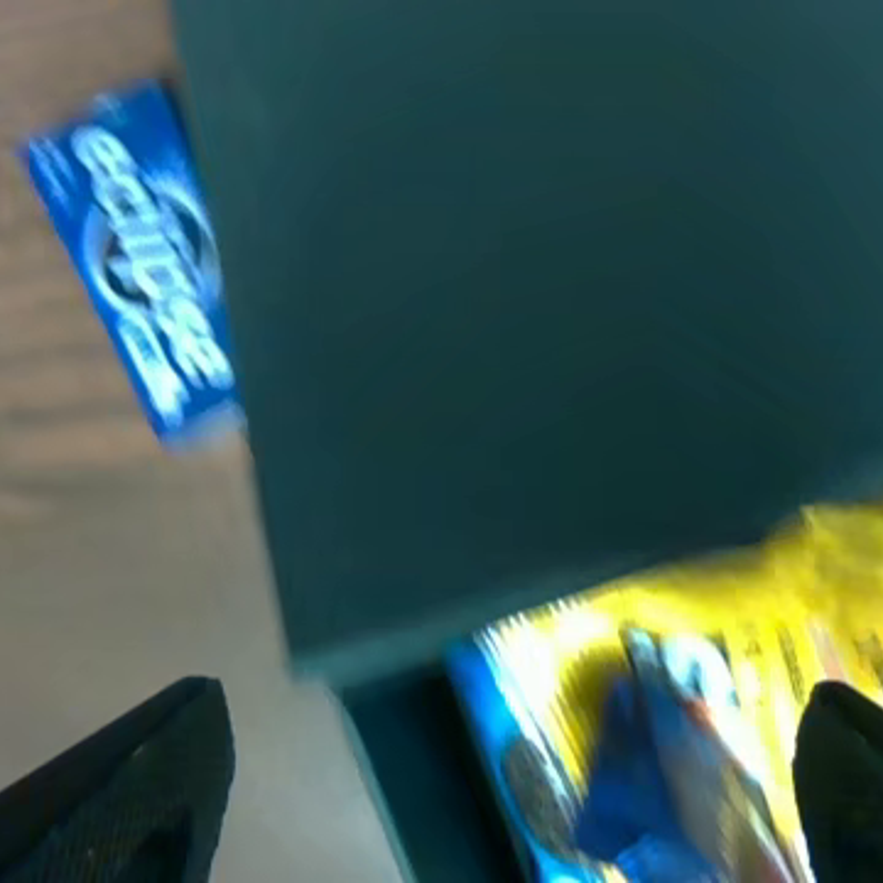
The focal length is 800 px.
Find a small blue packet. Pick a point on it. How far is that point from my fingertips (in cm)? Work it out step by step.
Where the fingertips would meet: at (500, 724), depth ≈ 9.5 cm
Small blue packet: at (111, 168), depth ≈ 18.0 cm
Ahead = object depth - fingertip depth = 18.0 - 9.5 = 8.5 cm
Right of the fingertips ≈ -8.9 cm
Down from the fingertips ≈ -9.6 cm
Distance = √(ahead² + right² + down²) = √(8.5² + (-8.9)² + (-9.6)²) = 15.6 cm
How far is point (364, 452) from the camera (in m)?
0.125
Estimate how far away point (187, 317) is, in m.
0.181
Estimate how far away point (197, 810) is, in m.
0.088
